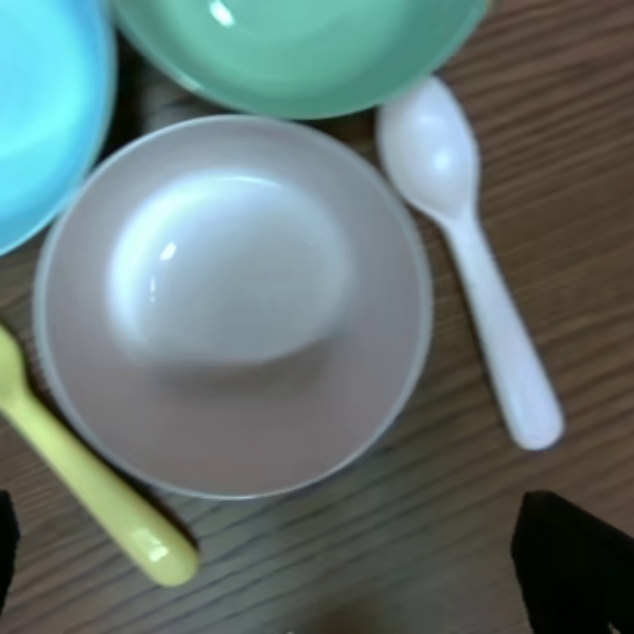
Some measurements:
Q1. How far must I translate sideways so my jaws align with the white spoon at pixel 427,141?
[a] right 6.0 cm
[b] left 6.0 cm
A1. a

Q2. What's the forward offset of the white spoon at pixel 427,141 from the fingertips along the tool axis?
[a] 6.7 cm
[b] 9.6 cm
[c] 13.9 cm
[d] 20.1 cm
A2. c

